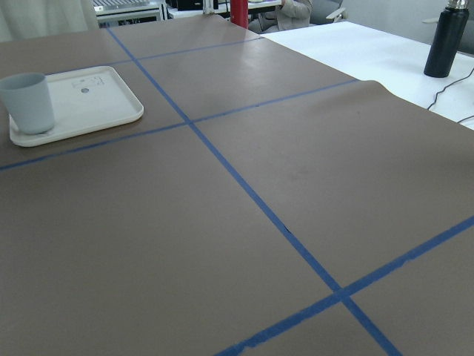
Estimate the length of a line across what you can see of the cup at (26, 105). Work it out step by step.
Actual size ≈ 10.1 cm
Edge pixels: (20, 74), (32, 134)
Size in the image = sqrt((32 - 20)^2 + (134 - 74)^2) = 61 px
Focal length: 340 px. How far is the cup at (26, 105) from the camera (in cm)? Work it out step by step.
Depth = focal length * actual size / size in the image = 340 * 10.1 / 61 = 56.3 cm
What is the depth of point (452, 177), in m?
0.464
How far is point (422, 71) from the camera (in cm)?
107.5
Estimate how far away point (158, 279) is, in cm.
34.1
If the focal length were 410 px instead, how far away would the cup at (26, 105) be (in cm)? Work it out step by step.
Depth = focal length * actual size / size in the image = 410 * 10.1 / 61 = 67.9 cm
